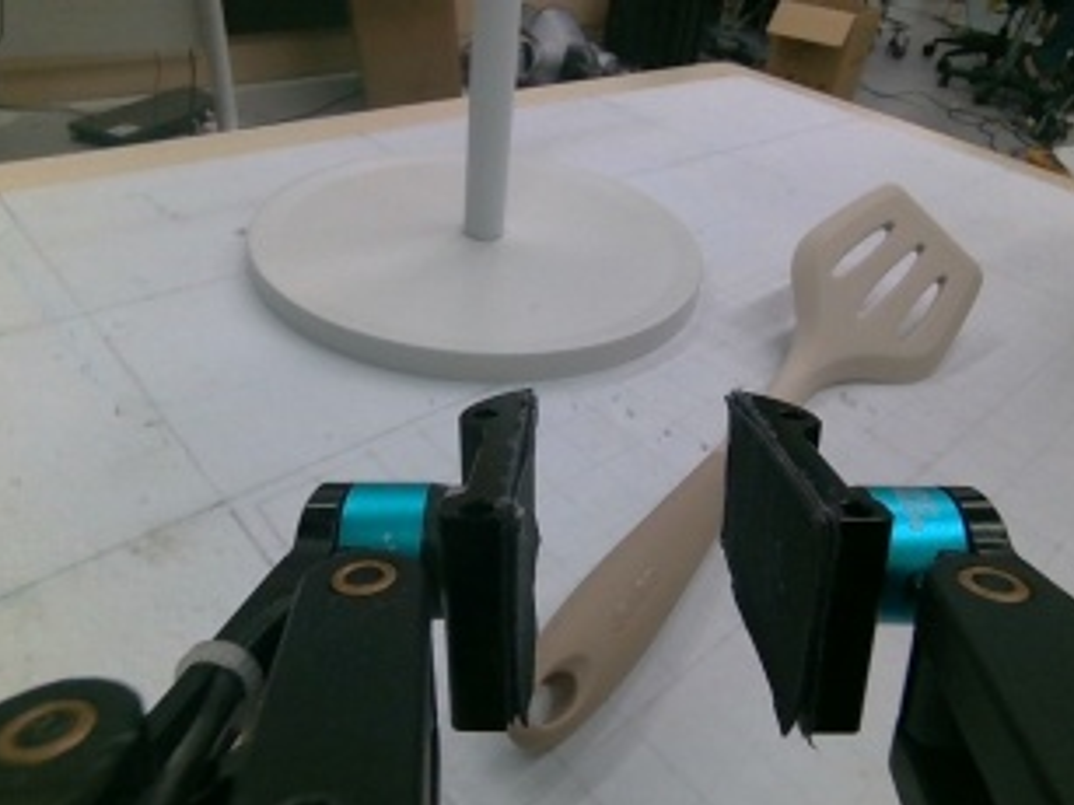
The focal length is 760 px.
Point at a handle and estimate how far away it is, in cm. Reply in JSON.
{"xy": [599, 635], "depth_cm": 18.6}
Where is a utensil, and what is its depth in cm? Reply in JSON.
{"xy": [855, 288], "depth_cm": 32.3}
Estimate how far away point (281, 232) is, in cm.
34.2
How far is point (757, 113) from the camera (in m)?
0.608
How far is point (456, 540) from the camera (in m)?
0.076
